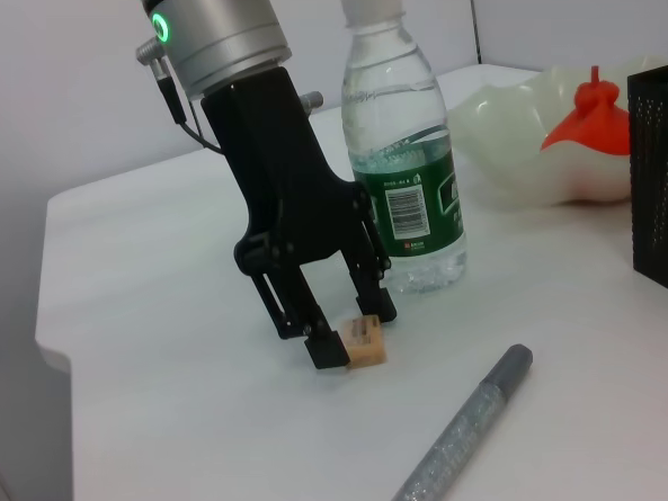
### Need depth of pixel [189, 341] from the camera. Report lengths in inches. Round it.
17 in

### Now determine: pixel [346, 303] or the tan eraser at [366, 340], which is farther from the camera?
pixel [346, 303]

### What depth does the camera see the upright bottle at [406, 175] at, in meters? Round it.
0.38 m

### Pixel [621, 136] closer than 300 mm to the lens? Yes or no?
no

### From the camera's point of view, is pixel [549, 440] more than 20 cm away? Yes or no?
yes

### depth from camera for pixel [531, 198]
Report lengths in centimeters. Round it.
48 cm

